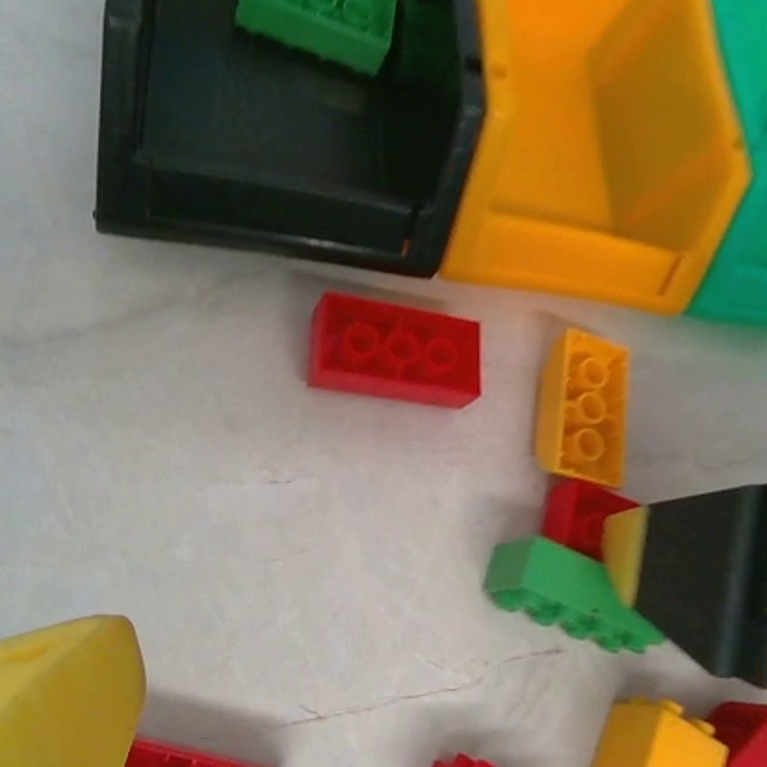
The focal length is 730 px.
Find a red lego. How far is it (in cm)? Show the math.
Location: (374, 348)
Edges: (311, 337), (478, 363)
Span in the image = √((478 − 311)² + (363 − 337)²) = 169 px
Physical span ≈ 6.5 cm
Distance = focal length × physical span ÷ span in the image = 730 × 6.5 ÷ 169 = 28.1 cm
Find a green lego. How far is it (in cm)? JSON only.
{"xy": [539, 576], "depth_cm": 25.8}
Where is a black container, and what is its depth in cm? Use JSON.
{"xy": [242, 140], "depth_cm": 29.5}
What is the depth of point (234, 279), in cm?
27.7
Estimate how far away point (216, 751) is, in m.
0.227
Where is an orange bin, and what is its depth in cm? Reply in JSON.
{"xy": [608, 177], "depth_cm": 37.4}
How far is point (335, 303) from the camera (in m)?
0.269
